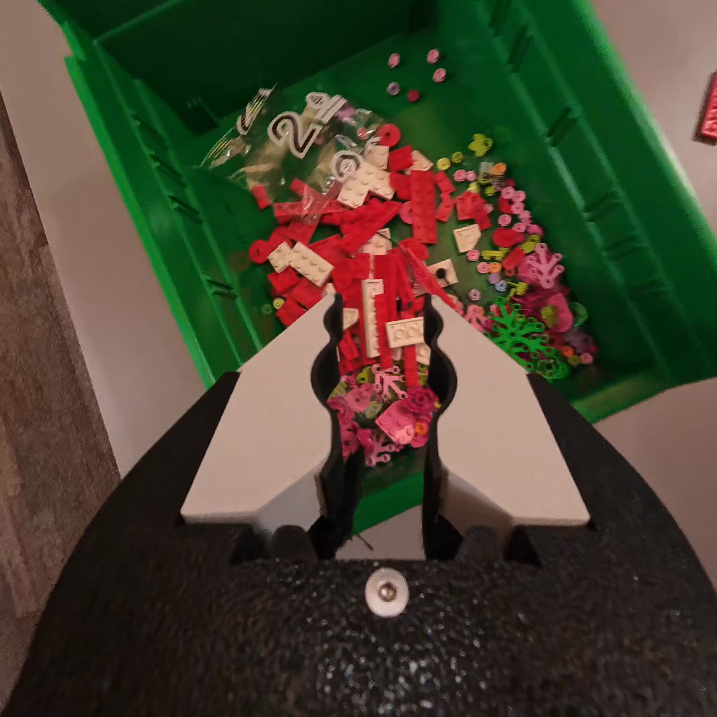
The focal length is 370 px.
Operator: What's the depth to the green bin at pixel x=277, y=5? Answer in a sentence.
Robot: Looking through the camera, the green bin at pixel x=277, y=5 is about 19.9 cm away.
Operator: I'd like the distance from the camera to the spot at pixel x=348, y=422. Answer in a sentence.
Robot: The spot at pixel x=348, y=422 lies at roughly 24.7 cm from the camera.
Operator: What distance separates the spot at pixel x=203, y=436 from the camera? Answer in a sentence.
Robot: In camera coordinates, the spot at pixel x=203, y=436 has a depth of 8.0 cm.
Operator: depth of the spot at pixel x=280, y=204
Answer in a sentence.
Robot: Looking through the camera, the spot at pixel x=280, y=204 is about 23.4 cm away.
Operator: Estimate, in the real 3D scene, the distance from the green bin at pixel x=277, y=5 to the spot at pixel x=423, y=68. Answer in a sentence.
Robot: The green bin at pixel x=277, y=5 and the spot at pixel x=423, y=68 are 10.1 cm apart.
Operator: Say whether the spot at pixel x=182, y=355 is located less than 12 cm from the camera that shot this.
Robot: no
